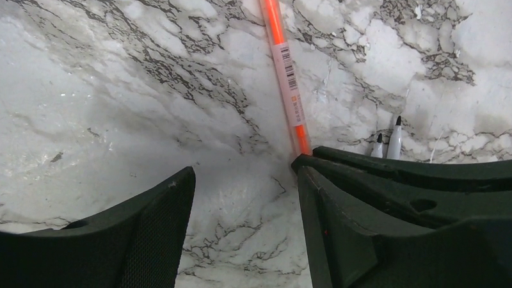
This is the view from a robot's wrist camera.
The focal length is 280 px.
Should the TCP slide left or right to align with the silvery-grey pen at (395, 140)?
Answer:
right
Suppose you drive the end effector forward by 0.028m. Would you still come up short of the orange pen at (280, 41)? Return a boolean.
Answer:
True
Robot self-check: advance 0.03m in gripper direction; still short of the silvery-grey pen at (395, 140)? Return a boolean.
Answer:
True
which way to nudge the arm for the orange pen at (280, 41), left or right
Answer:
right
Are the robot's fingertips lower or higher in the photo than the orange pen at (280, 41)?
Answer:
Lower
